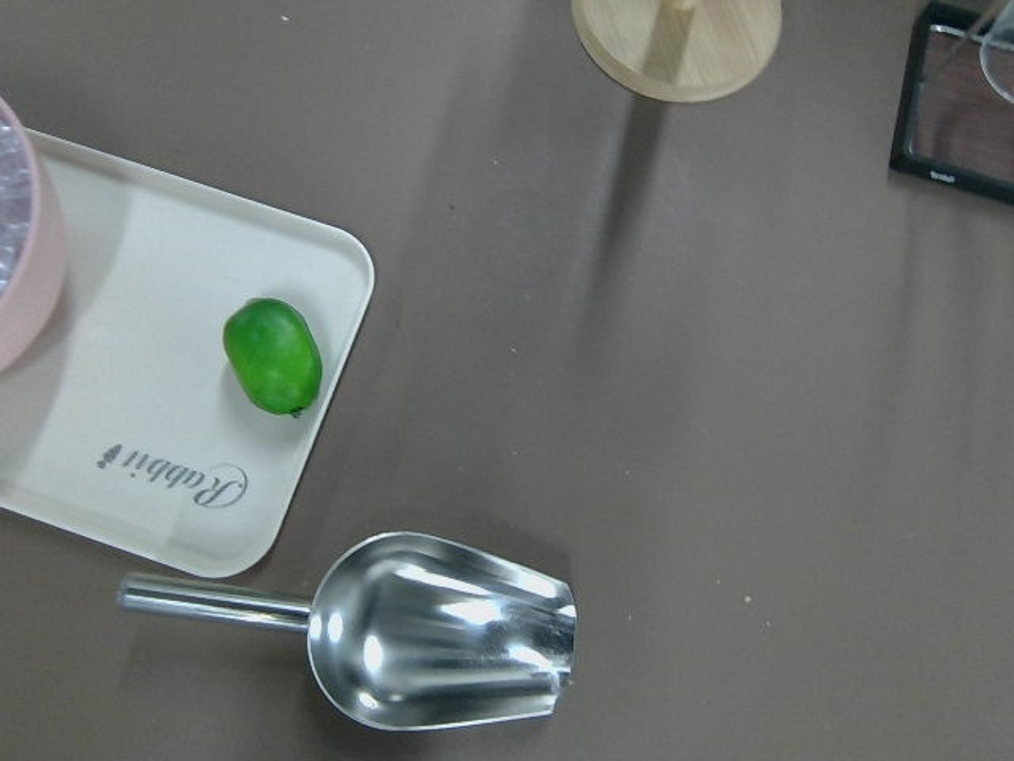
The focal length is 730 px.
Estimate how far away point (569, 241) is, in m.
0.48
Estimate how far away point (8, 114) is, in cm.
37.3
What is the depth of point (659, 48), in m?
0.51
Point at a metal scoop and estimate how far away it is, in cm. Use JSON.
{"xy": [434, 633], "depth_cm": 39.6}
